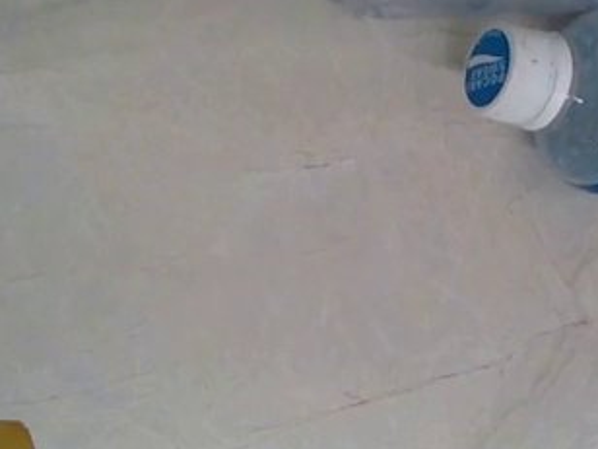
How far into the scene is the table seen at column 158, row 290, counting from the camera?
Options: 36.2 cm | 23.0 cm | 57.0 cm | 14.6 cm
23.0 cm
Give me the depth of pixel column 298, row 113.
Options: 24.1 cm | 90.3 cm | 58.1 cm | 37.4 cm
24.1 cm
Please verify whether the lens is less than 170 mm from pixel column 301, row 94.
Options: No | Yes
No
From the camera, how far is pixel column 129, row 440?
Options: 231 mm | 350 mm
231 mm
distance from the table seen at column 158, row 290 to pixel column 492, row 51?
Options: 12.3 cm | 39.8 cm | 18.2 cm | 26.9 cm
12.3 cm
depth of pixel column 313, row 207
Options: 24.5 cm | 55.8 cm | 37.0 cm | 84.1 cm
24.5 cm
